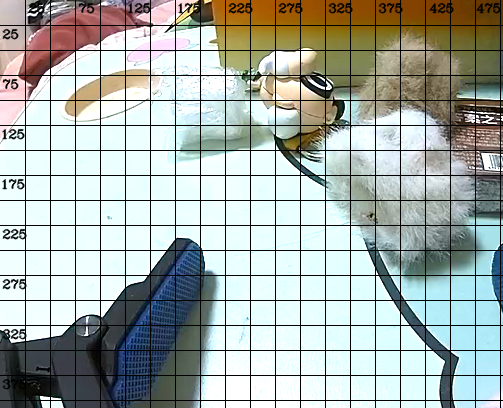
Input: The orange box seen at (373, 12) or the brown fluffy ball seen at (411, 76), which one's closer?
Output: the brown fluffy ball
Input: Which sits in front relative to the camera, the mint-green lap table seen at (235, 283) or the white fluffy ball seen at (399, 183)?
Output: the white fluffy ball
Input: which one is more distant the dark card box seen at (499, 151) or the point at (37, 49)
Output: the point at (37, 49)
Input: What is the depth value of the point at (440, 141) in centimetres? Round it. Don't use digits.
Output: eleven centimetres
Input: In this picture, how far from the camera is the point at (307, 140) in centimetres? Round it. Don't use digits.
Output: seventeen centimetres
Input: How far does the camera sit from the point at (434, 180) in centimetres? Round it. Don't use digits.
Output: ten centimetres
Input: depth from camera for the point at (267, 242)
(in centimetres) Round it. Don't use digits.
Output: fourteen centimetres
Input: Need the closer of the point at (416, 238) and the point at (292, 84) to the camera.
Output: the point at (416, 238)
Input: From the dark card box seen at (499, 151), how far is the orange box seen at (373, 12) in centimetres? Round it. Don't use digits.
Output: ten centimetres
